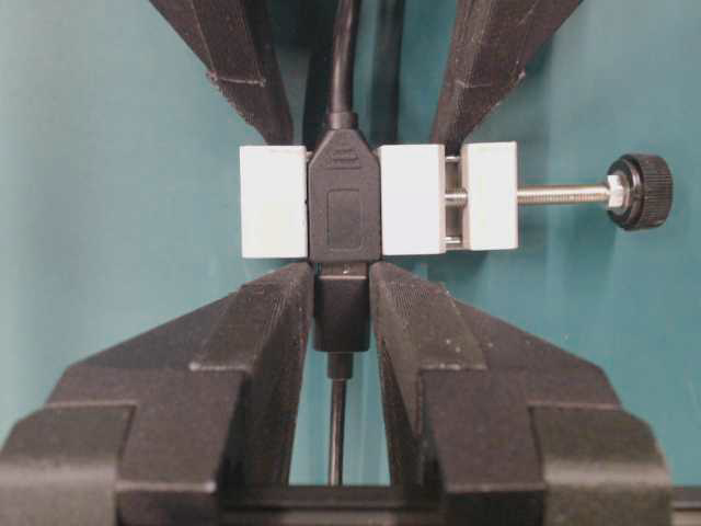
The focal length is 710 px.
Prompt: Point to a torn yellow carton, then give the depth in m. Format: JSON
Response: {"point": null, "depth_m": null}

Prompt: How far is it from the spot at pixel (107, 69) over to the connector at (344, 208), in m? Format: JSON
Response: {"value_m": 0.069}

